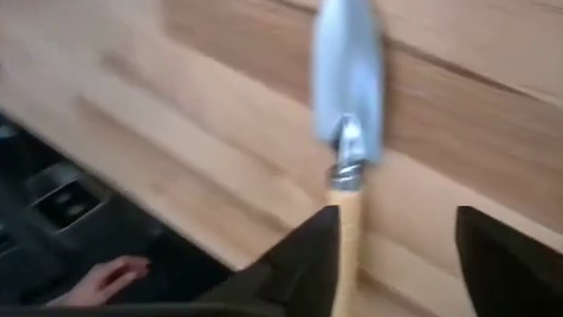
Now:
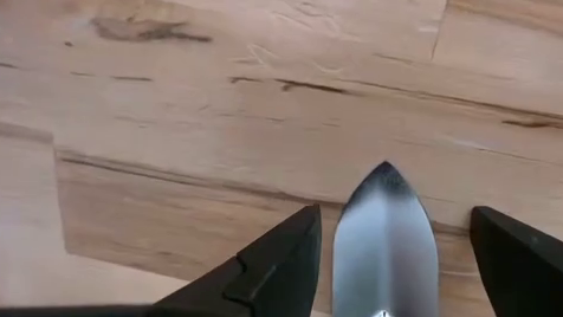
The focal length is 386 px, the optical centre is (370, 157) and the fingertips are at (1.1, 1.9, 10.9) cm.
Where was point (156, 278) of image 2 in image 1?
[215, 64]
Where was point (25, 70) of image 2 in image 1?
out of view
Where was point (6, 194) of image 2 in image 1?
out of view
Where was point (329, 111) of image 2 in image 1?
out of view
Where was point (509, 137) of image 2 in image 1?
out of view
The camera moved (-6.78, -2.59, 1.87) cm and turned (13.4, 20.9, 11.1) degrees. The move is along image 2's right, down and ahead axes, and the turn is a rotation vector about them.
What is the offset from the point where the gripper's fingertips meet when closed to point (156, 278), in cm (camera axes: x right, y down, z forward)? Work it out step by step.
Match in image 1: (215, 64)
Lens distortion: small
Corrected for the turn = (215, 64) rotated by (-13.4, -20.9, -11.1) degrees = (9, 199)
Shift in x = 9 - 156 = -147 px
Pixels from centre = 9 - 370 = -361 px
Depth = (focal length · move right - pixels from centre · move ahead) / shift = (386 · (-6.78) - (-361) · 1.87) / (-147) = (-2617.08 - (-675.07)) / (-147) = -1942.01 / (-147) = 13.2 cm
Right of the camera = (x - centre x) · depth / focal length = (156 - 370) · 13.2 / 386 = -7.3 cm
Down from the camera = (y - centre y) · depth / focal length = (278 - 157) · 13.2 / 386 = 4.1 cm
Offset = (right, down, depth) - fingertips = (-7.3, 4.1, 13.2) - (1.1, 1.9, 10.9) = (-8.4, 2.2, 2.3) cm
Between the fingers? no
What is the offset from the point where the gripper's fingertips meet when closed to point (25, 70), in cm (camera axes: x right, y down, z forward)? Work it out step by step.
Match in image 1: out of view, so can't triangulate
Estimated depth ≈ 10.4 cm
Right of the camera = (x - centre x) · depth / focal length = (25 - 370) · 10.4 / 386 = -9.3 cm
Down from the camera = (y - centre y) · depth / focal length = (70 - 157) · 10.4 / 386 = -2.3 cm
Offset = (right, down, depth) - fingertips = (-9.3, -2.3, 10.4) - (1.1, 1.9, 10.9) = (-10.4, -4.2, -0.5) cm
Between the fingers? no
